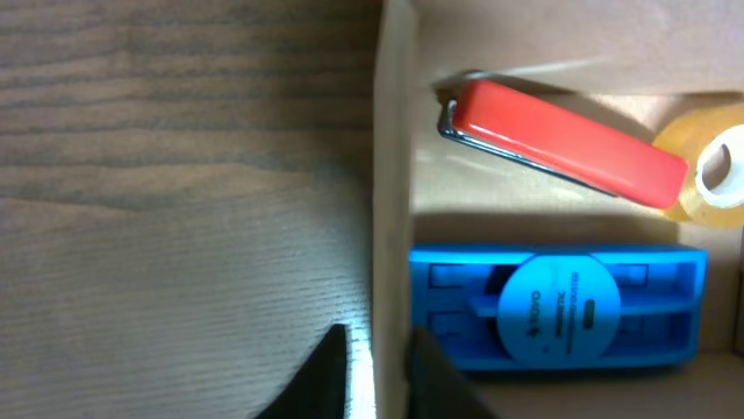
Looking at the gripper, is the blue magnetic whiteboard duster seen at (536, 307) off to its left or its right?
Should be right.
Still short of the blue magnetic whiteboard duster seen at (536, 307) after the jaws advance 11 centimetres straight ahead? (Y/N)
N
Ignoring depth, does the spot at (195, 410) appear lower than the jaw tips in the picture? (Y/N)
Y.
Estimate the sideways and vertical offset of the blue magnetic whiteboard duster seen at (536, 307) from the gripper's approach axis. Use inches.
Go 2.6 inches right and 1.2 inches down.
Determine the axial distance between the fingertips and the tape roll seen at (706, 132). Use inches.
Looks like 3.3 inches.
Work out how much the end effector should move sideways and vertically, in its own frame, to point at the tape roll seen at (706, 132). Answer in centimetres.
Shift 13.9 centimetres right and 3.3 centimetres up.
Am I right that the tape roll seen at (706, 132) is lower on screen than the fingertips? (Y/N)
N.
